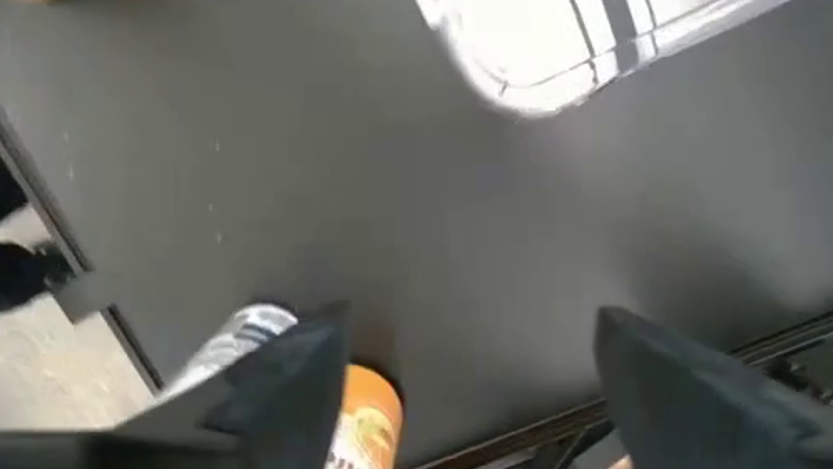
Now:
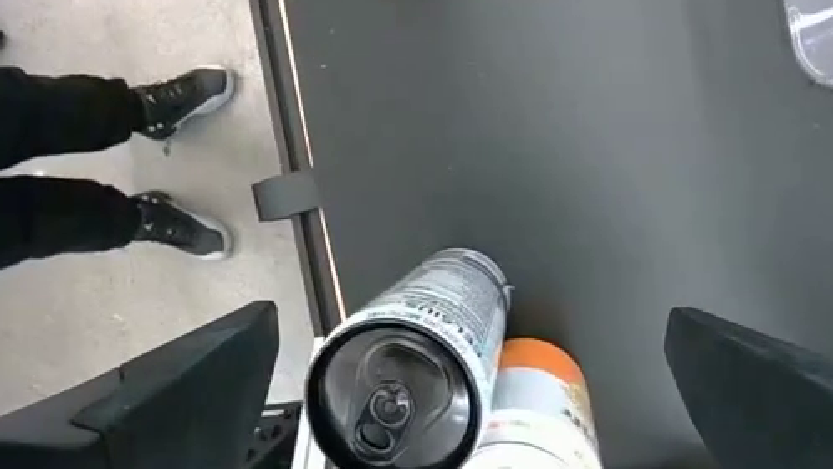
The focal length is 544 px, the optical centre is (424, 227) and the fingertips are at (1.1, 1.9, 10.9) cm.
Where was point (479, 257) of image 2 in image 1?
[263, 315]
